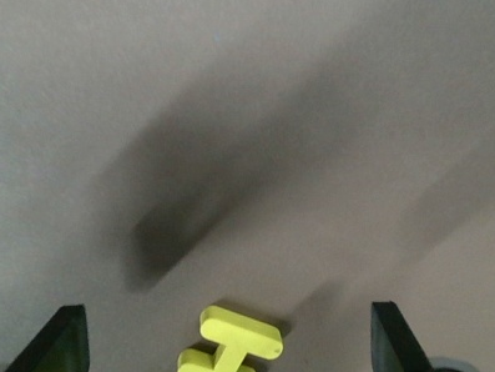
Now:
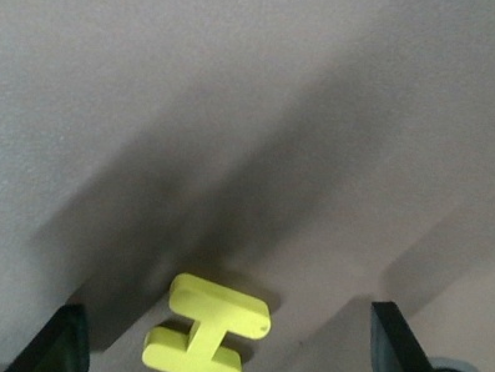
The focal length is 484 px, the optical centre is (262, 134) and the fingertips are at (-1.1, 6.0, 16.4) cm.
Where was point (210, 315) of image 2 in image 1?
[234, 340]
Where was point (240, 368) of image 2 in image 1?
out of view
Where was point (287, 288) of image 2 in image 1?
[296, 317]
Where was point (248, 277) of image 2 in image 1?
[264, 308]
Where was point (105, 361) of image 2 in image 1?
out of view
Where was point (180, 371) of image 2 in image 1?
out of view
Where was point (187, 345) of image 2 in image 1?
[214, 364]
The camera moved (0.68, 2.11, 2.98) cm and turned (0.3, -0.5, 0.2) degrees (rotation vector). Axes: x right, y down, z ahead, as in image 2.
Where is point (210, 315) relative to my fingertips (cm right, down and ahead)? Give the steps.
Match in image 1: (234, 340)
Lens distortion: small
Corrected for the turn = (234, 340) rotated by (-0.3, 0.5, -0.2) degrees = (239, 343)
Disparity in x = 239 - 210 = 29 px
Pixels from centre = 239 - 262 = -23 px
Depth = (focal length × move right - pixels from centre × move ahead) / disparity = (484 × 0.68 - (-23) × 2.98) / 29 = (329.12 - (-68.54)) / 29 = 397.66 / 29 = 13.7 cm
Right of the camera = (x - centre x) × depth / focal length = (210 - 262) × 13.7 / 484 = -1.5 cm
Down from the camera = (y - centre y) × depth / focal length = (315 - 134) × 13.7 / 484 = 5.1 cm
From the fingertips = (right, down, depth) - fingertips = (-1.5, 5.1, 13.7) - (-1.1, 6.0, 16.4) = (-0.4, -0.9, -2.7) cm
Between the fingers? maybe
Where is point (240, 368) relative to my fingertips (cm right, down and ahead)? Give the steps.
Match in image 1: out of view, so can't triangulate
Depth by eye ≈ 14.8 cm
Right of the camera = (x - centre x) × depth / focal length = (240 - 262) × 14.8 / 484 = -0.7 cm
Down from the camera = (y - centre y) × depth / focal length = (368 - 134) × 14.8 / 484 = 7.2 cm
From the fingertips = (right, down, depth) - fingertips = (-0.7, 7.2, 14.8) - (-1.1, 6.0, 16.4) = (0.4, 1.2, -1.6) cm
Between the fingers? maybe
